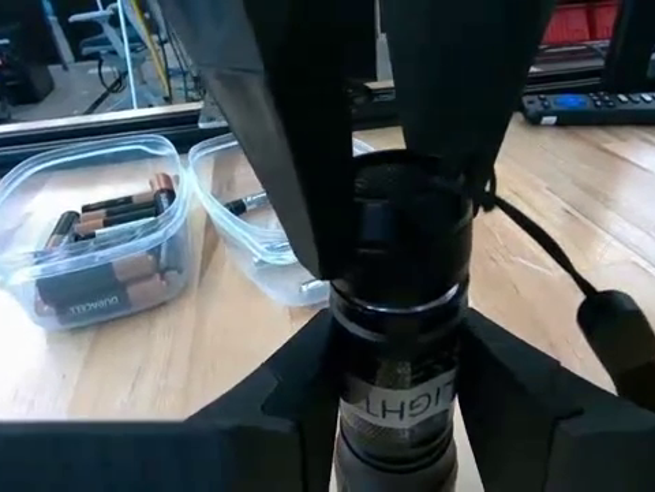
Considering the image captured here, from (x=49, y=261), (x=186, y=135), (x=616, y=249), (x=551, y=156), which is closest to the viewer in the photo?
(x=49, y=261)

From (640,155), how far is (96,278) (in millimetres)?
353

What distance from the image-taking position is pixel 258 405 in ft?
0.204

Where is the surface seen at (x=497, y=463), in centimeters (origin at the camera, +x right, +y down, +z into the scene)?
(3.0, 3.9, 7.6)

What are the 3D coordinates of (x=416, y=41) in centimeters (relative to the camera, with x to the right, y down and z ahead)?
(1.5, -3.4, 7.4)

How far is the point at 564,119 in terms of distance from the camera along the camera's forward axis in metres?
0.352

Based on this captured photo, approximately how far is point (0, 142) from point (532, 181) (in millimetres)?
424

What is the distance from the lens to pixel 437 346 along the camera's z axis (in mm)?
81

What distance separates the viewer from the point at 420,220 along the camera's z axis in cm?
6.9

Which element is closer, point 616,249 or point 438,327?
point 438,327

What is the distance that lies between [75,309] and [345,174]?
0.183m

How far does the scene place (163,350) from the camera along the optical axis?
7.67 inches

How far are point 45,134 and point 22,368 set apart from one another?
26.9cm

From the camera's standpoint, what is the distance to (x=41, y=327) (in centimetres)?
21.0

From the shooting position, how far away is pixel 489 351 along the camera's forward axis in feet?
0.259

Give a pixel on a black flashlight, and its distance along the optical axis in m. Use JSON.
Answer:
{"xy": [396, 295], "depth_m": 0.075}

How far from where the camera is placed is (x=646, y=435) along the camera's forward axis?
0.041 metres

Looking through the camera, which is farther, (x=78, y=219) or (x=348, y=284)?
(x=78, y=219)
